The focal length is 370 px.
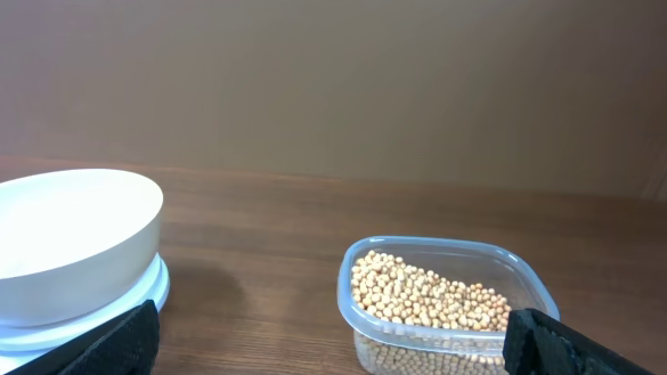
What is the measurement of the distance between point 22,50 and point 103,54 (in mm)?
129

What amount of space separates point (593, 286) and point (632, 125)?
323 mm

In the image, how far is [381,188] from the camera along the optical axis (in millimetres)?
604

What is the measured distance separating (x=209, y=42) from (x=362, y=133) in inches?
10.65

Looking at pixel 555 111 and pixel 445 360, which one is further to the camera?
pixel 555 111

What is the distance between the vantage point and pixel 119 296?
0.29 m

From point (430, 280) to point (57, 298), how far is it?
0.28m

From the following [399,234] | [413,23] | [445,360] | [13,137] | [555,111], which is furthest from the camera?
[13,137]

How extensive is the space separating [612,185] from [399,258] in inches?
19.88

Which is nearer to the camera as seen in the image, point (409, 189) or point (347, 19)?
point (347, 19)

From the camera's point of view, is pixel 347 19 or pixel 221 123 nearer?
pixel 347 19

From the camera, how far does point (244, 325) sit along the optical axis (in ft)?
1.09

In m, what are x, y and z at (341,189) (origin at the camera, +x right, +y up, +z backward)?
(0.013, -0.004, -0.593)

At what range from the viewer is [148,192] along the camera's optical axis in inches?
13.53

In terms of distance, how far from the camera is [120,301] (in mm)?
293

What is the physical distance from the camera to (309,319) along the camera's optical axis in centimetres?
34.2

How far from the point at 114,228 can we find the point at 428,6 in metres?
0.48

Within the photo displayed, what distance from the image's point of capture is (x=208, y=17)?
54.0cm

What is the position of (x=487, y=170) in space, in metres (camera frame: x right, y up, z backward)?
(0.259, 0.029, -0.617)

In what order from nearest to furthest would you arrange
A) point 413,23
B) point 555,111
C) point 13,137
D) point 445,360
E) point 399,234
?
point 445,360 → point 399,234 → point 413,23 → point 555,111 → point 13,137

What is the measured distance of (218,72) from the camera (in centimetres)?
57.3

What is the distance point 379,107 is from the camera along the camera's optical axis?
58.3 centimetres

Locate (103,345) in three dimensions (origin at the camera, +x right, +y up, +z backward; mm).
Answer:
(-46, -31, -73)
